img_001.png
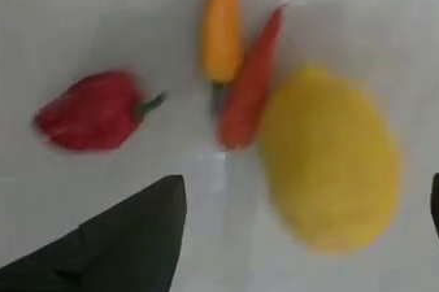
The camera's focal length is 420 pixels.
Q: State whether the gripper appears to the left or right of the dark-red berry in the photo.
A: right
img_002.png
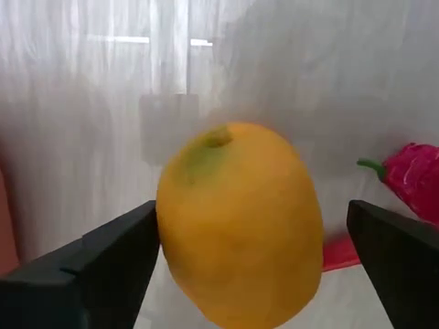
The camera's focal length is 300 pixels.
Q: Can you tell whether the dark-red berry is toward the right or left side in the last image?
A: right
